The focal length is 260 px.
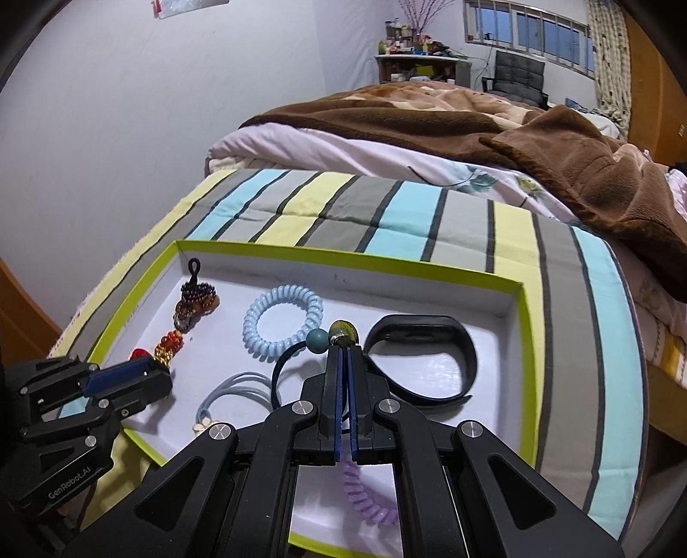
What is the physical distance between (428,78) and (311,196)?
228.2 centimetres

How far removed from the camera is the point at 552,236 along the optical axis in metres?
0.196

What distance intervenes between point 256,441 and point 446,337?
0.113 meters

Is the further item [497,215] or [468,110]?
[468,110]

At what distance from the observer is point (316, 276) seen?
0.180 metres

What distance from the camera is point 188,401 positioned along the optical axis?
0.139m

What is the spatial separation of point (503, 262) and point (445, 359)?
102mm

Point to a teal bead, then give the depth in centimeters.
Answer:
[316,340], 13.2 centimeters

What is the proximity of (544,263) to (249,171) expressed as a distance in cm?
39.2

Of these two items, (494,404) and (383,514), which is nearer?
(383,514)

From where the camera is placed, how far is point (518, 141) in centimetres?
37.4

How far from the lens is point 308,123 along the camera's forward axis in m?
0.527

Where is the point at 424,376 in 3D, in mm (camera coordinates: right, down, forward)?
(46, 49, 136)

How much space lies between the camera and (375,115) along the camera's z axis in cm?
52.4

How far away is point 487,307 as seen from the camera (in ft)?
0.483

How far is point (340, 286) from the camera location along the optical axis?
17.8 centimetres

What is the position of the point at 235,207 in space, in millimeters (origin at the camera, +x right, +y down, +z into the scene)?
(-125, -96, 285)

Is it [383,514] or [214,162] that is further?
[214,162]
